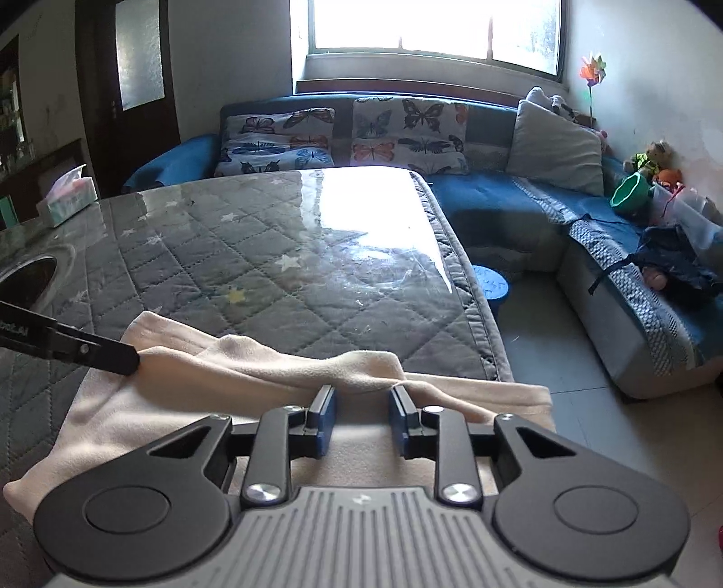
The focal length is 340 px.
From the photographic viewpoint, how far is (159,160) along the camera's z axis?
1.225 meters

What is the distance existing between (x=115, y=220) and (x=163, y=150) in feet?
6.873

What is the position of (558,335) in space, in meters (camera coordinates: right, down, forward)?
(0.792, 0.093, 1.188)

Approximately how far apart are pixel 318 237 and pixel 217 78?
1982 mm

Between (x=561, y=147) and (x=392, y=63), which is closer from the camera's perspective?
(x=561, y=147)

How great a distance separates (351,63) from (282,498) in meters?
2.705

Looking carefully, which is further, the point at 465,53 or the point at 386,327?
the point at 465,53

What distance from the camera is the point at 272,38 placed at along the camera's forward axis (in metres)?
1.406

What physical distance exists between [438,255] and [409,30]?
2690 millimetres

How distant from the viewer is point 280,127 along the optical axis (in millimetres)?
1559

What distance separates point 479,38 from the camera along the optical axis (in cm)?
189.8

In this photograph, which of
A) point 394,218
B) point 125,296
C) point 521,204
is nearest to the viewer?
point 125,296

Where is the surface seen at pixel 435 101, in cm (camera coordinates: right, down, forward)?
(39.3, -113.1, 151.5)

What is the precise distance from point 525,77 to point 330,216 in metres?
2.766

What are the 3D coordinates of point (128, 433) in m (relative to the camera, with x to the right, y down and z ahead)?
(-0.113, 0.059, 0.126)

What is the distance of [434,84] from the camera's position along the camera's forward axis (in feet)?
6.071

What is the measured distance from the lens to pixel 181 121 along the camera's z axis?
167.9 centimetres

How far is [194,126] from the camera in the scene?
1.705 m

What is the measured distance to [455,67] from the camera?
1.985 meters

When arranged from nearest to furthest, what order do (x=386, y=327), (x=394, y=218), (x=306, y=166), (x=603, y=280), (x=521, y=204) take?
(x=386, y=327) < (x=394, y=218) < (x=603, y=280) < (x=521, y=204) < (x=306, y=166)

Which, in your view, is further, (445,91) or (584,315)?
(445,91)

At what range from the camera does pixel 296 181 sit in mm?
475

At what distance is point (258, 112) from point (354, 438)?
196.5 cm
